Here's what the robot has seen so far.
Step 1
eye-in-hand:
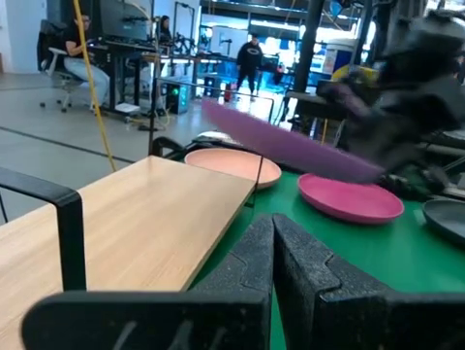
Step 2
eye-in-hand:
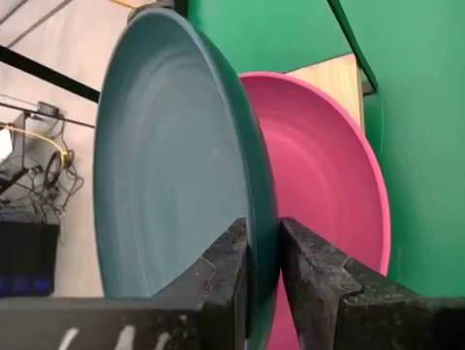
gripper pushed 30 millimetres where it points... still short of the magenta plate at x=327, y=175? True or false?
True.
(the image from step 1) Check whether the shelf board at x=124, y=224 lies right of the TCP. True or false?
False.
